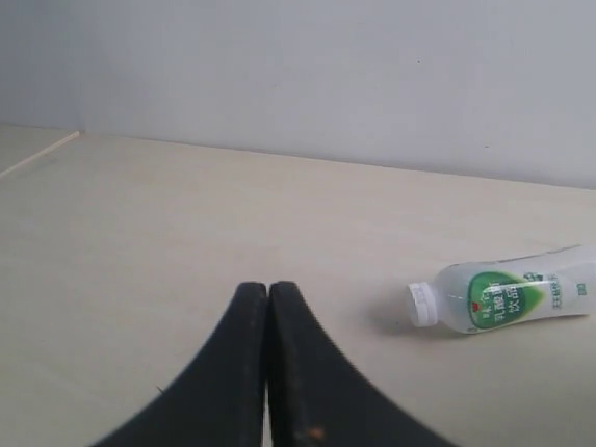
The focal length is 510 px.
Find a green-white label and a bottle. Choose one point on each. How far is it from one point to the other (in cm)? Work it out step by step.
Green-white label: at (500, 296), depth ≈ 46.2 cm
Bottle: at (480, 296), depth ≈ 46.2 cm
Gap in the image plane ≈ 1.9 cm
Depth gap = 46.2 - 46.2 = 0.0 cm
Straight-line distance = sqrt(gap in the image plane^2 + depth gap^2) = sqrt(1.9^2 + 0.0^2) = 1.9 cm
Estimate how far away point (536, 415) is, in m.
0.414
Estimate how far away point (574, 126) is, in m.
0.661
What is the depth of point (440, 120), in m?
0.742
